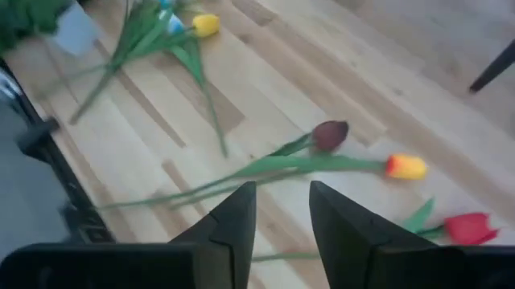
Measured across, the maroon tulip at (331, 131) comes to 4.1 cm.
Out of the maroon tulip at (331, 131) and the yellow tulip at (206, 21), the one further from the camera is the yellow tulip.
